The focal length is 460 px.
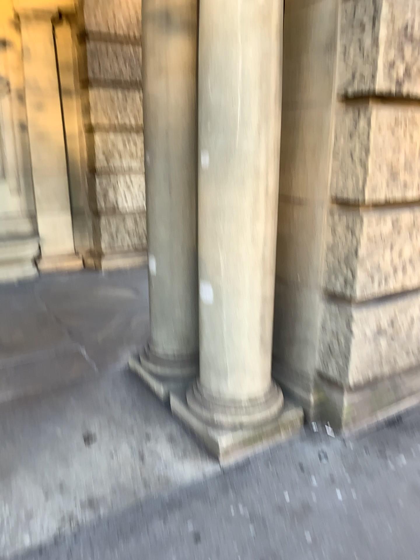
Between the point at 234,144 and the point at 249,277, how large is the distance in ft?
2.17

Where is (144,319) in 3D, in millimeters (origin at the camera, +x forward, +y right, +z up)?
(4176, -582, -409)

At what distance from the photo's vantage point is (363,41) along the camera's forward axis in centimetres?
218

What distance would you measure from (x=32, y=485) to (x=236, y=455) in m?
1.00

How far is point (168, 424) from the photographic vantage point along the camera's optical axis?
268 cm

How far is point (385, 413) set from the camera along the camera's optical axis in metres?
2.81

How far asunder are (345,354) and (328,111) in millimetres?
1296

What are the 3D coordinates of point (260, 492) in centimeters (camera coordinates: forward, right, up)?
(217, 24, -102)

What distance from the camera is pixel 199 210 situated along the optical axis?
2.39m

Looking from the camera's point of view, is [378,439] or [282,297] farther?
[282,297]

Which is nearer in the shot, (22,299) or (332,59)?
(332,59)

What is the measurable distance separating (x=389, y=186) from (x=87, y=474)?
2087mm

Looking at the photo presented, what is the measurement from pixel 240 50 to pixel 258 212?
734 mm

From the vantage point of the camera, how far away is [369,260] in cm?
250

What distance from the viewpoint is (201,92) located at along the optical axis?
7.18ft

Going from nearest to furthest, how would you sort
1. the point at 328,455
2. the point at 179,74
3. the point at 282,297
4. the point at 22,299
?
the point at 328,455 → the point at 179,74 → the point at 282,297 → the point at 22,299

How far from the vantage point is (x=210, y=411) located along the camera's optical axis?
254cm

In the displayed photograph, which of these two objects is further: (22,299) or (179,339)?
(22,299)

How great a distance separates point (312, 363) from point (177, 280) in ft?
3.23

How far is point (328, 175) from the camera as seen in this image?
7.99 ft

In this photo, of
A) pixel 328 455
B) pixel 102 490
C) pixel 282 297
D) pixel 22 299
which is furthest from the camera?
pixel 22 299

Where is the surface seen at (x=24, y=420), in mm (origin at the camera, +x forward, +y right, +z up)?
(2678, -1067, -843)

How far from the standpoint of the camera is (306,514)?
2.04 metres
